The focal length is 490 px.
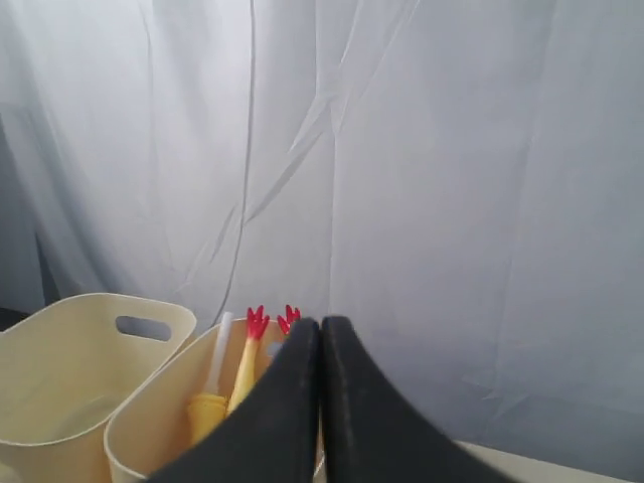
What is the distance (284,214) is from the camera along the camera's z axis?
0.752 meters

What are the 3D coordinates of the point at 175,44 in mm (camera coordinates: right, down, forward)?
(-209, -253, 720)

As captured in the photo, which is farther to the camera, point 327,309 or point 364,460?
point 327,309

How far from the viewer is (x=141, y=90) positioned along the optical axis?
76.3cm

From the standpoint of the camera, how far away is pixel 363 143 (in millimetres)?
678

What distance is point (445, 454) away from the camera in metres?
0.065

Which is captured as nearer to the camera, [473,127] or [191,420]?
[191,420]

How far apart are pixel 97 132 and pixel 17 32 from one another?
20.6cm

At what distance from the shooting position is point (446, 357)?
2.398 ft

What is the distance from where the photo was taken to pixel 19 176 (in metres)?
1.019

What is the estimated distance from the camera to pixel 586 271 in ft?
2.076

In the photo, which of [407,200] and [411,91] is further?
[407,200]

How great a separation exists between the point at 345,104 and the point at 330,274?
255 millimetres

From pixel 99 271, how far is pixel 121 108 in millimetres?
352

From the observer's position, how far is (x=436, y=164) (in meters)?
0.653

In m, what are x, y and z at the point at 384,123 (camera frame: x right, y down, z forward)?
(0.086, -0.129, 0.659)

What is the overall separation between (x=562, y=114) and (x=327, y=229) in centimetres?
34.2

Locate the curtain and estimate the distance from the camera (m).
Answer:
[423, 152], 0.655 m
